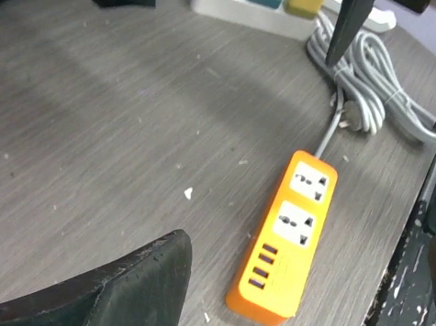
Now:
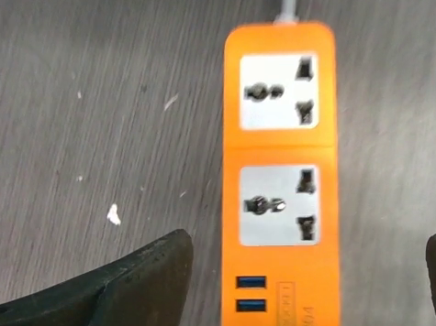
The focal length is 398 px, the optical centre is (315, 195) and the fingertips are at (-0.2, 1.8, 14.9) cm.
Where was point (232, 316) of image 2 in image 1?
[255, 259]
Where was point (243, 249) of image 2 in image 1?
[272, 233]
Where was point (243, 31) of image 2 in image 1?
[303, 153]
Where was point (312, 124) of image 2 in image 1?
[319, 202]
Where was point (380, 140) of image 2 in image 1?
[333, 231]
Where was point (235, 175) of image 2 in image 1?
[280, 202]
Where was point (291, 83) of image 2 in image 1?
[315, 182]
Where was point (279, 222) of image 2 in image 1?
[292, 231]
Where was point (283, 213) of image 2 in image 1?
[295, 228]
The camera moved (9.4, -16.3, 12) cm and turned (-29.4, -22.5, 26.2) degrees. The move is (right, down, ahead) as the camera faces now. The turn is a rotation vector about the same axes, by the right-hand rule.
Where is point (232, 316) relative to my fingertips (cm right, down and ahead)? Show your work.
Same point in image 1: (255, 259)
Lens distortion: small
Corrected for the turn = (255, 259) rotated by (29.4, 22.5, -26.2) degrees = (400, 35)
Disparity in y = 35 - 316 = -281 px
Pixels from centre = 35 - 195 = -160 px
Depth = (focal length * move down - pixels from centre * move ahead) / disparity = (398 * (-16.3) - (-160) * 12) / (-281) = (-6487.4 - (-1920)) / (-281) = -4567.4 / (-281) = 16.3 cm
Right of the camera = (x - centre x) * depth / focal length = (232 - 315) * 16.3 / 398 = -3.4 cm
Down from the camera = (y - centre y) * depth / focal length = (316 - 195) * 16.3 / 398 = 5.0 cm
Offset = (right, down, depth) - fingertips = (-3.4, 5.0, 16.3) - (-0.2, 1.8, 14.9) = (-3.2, 3.2, 1.4) cm
Between the fingers? no
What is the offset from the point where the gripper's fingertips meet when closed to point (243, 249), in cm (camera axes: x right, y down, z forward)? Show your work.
Same point in image 1: (272, 233)
Lens distortion: small
Corrected for the turn = (272, 233) rotated by (29.4, 22.5, -26.2) degrees = (405, -1)
Disparity in y = -1 - 249 = -250 px
Pixels from centre = -1 - 195 = -196 px
Depth = (focal length * move down - pixels from centre * move ahead) / disparity = (398 * (-16.3) - (-196) * 12) / (-250) = (-6487.4 - (-2352)) / (-250) = -4135.4 / (-250) = 16.5 cm
Right of the camera = (x - centre x) * depth / focal length = (243 - 315) * 16.5 / 398 = -3.0 cm
Down from the camera = (y - centre y) * depth / focal length = (249 - 195) * 16.5 / 398 = 2.2 cm
Offset = (right, down, depth) - fingertips = (-3.0, 2.2, 16.5) - (-0.2, 1.8, 14.9) = (-2.8, 0.4, 1.6) cm
Between the fingers? maybe
